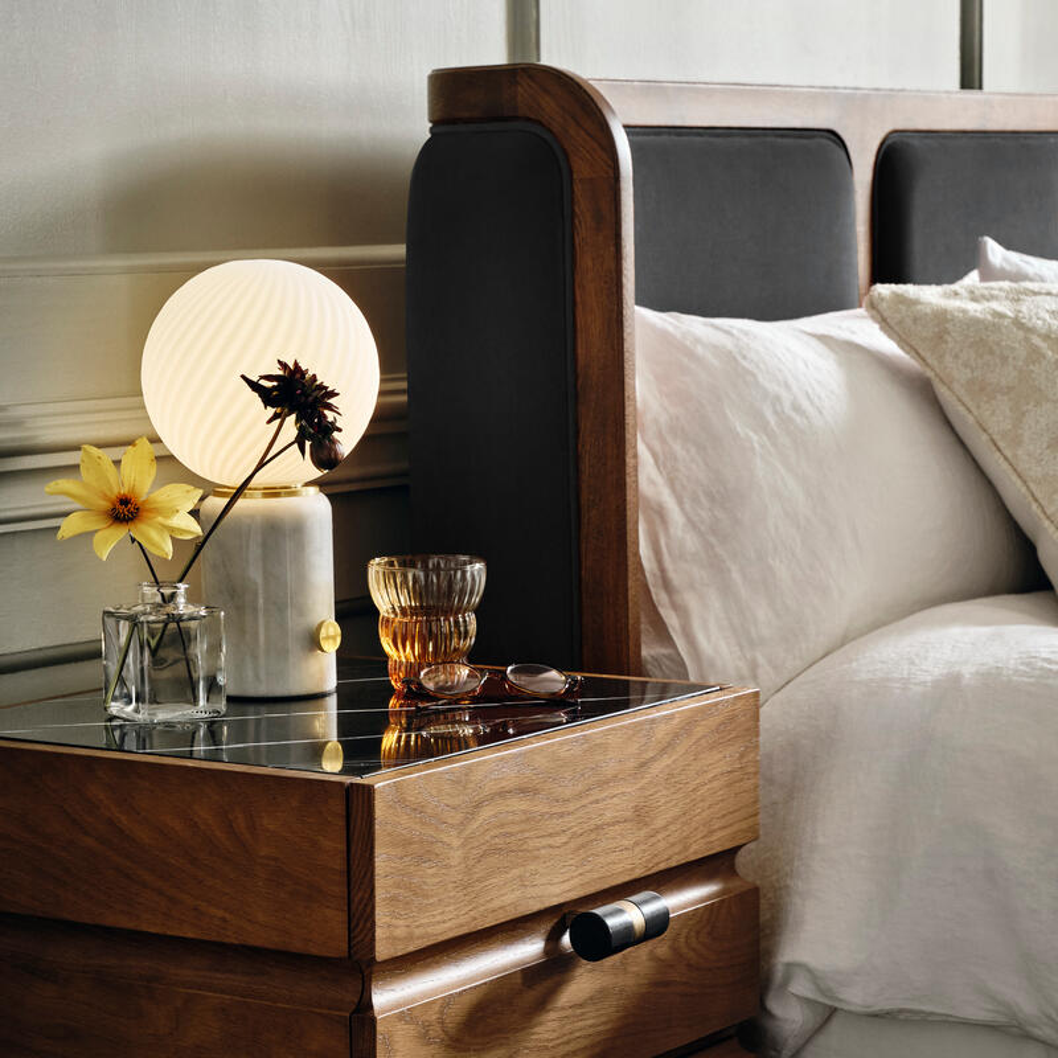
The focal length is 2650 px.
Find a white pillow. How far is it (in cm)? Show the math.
Position in the image: (803, 491)
Opposite edges: (636, 372), (966, 598)
Apparent size = sqrt((966 - 636)^2 + (598 - 372)^2) = 400 px
Physical size ≈ 29.7 cm
Depth = focal length * physical size / apparent size = 2650 * 29.7 / 400 = 196.8 cm
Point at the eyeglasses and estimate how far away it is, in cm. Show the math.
Position in the image: (476, 679)
Opposite edges: (404, 681), (582, 683)
Apparent size = sqrt((582 - 404)^2 + (683 - 681)^2) = 178 px
Physical size ≈ 11.5 cm
Depth = focal length * physical size / apparent size = 2650 * 11.5 / 178 = 171.2 cm
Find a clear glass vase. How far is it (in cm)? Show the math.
Position in the image: (163, 657)
Opposite edges: (154, 583), (171, 721)
Apparent size = sqrt((171 - 154)^2 + (721 - 583)^2) = 139 px
Physical size ≈ 8.6 cm
Depth = focal length * physical size / apparent size = 2650 * 8.6 / 139 = 164.0 cm
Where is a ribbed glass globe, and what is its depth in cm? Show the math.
Position in the image: (251, 348)
Opposite edges: (154, 425), (355, 306)
Apparent size = sqrt((355 - 154)^2 + (425 - 306)^2) = 234 px
Physical size ≈ 15.5 cm
Depth = focal length * physical size / apparent size = 2650 * 15.5 / 234 = 175.5 cm
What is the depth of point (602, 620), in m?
1.895
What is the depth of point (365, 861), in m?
1.488
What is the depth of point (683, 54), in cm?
244.0
